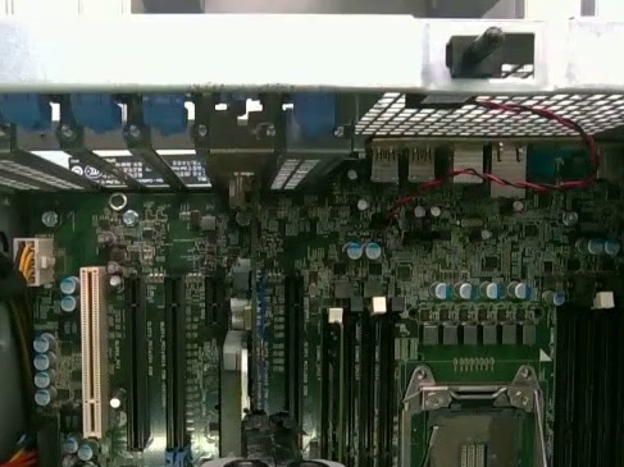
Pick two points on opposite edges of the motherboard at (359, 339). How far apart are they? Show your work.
True size ≈ 27.1 cm
Edge pixels: (37, 338), (557, 341)
Size in pixels = sqrt((557 - 37)^2 + (341 - 338)^2) = 520 px
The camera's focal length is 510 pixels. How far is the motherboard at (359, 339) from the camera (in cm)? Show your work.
Distance from the camera = focal length * true size / size in pixels = 510 * 27.1 / 520 = 26.6 cm
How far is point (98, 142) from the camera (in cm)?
15.4
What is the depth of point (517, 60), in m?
0.111
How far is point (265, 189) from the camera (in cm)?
25.1
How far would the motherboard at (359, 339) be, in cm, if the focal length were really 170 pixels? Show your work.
Distance from the camera = focal length * true size / size in pixels = 170 * 27.1 / 520 = 8.9 cm
